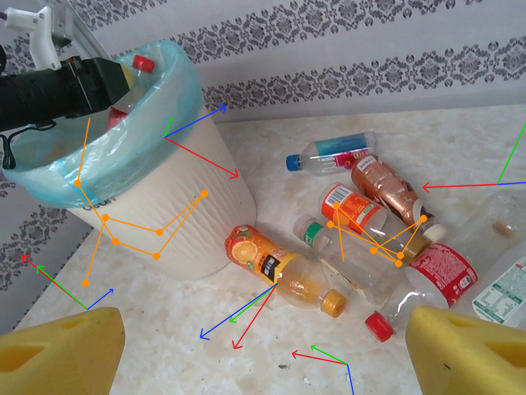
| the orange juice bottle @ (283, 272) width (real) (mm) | 56 |
